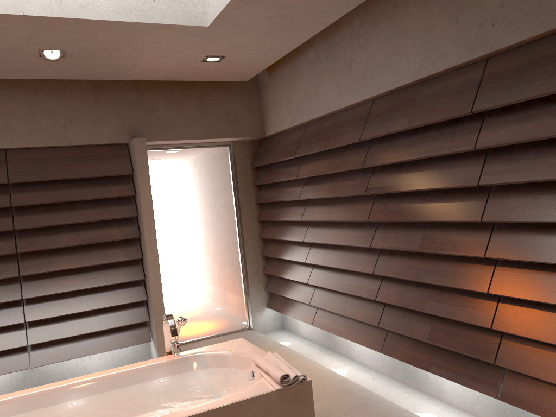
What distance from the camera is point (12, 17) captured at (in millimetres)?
2616

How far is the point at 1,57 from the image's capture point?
10.6 ft

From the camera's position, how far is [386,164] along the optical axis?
3165 mm

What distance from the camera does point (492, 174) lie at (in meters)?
2.45

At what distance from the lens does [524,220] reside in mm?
2283

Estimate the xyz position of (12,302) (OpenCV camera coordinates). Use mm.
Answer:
(-2173, 770, 3937)

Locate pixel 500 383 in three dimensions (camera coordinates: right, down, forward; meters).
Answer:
(1.18, 0.93, 2.56)

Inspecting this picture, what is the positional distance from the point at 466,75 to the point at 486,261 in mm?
1029

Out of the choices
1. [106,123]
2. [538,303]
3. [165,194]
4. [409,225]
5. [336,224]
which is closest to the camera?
[538,303]

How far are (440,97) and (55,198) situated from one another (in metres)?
3.11

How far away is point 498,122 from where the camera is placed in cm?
243

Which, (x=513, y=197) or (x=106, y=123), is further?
(x=106, y=123)

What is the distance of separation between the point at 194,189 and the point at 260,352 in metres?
2.49

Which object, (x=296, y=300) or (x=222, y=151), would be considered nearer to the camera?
(x=296, y=300)

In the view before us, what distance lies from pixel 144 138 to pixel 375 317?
7.97 ft

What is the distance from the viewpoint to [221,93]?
4.75 m

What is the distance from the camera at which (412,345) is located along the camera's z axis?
3.20m

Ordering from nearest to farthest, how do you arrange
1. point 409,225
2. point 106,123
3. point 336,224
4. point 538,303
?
point 538,303 → point 409,225 → point 336,224 → point 106,123

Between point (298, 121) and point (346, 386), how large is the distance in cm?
224

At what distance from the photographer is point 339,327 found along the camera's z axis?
13.0ft

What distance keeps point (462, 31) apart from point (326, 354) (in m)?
2.89

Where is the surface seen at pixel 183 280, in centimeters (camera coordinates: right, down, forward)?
(-95, 73, 483)

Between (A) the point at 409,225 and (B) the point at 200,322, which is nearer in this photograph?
(A) the point at 409,225
